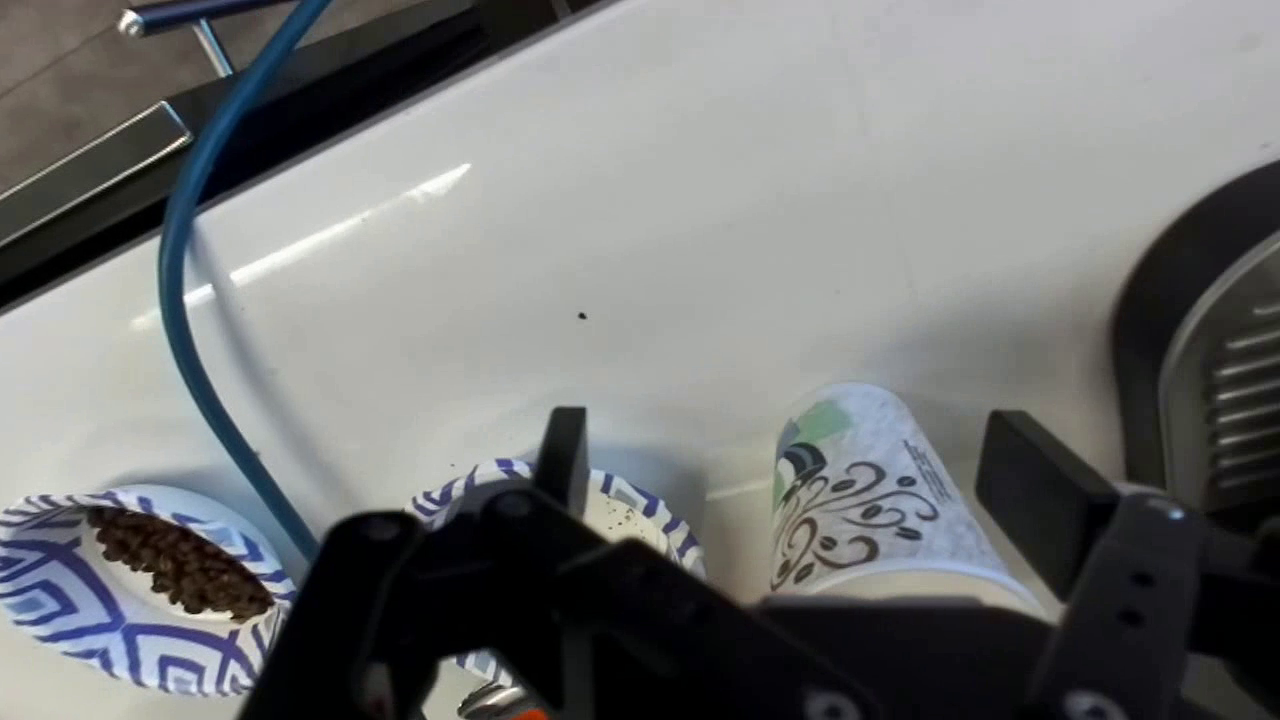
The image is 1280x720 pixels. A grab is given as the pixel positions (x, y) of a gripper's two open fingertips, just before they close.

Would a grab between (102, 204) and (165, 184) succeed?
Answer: No

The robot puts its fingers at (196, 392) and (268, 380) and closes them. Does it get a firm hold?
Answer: Yes

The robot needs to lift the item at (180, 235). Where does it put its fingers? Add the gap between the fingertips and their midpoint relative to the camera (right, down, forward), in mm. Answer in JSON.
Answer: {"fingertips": [[157, 341], [283, 386]], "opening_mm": 54, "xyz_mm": [-184, 0, 318]}

